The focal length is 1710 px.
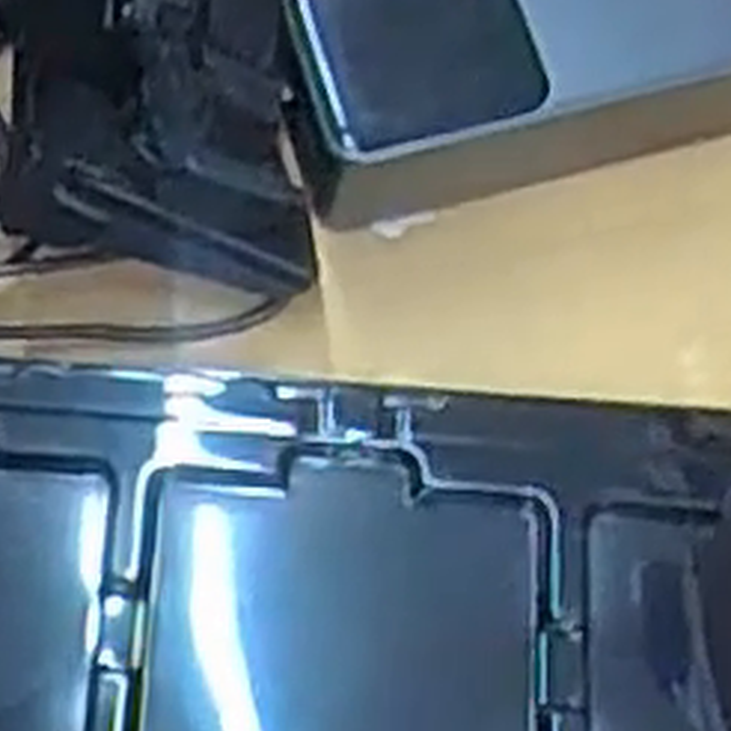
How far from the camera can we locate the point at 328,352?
44.1 centimetres

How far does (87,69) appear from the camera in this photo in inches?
15.92

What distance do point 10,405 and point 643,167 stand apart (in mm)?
177

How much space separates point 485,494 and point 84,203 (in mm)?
122

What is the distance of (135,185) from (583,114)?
0.11m

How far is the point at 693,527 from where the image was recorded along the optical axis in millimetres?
429

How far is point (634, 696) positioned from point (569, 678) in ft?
0.05

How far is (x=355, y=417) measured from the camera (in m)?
0.43

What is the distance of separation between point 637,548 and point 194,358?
11.9 centimetres

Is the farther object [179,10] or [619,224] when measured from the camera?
[619,224]

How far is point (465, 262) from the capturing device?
45.4cm

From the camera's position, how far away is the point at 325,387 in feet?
1.43

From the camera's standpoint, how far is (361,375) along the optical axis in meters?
0.44

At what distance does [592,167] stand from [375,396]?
85mm

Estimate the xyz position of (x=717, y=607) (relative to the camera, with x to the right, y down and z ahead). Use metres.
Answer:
(0.083, 0.056, 0.426)

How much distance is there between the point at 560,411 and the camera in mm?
437

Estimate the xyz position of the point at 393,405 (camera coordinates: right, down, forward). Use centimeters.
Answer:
(0.7, 1.0, 43.3)

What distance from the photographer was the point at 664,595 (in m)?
0.43

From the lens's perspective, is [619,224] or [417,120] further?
[619,224]

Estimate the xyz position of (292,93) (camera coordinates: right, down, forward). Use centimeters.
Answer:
(-1.9, -7.0, 43.9)
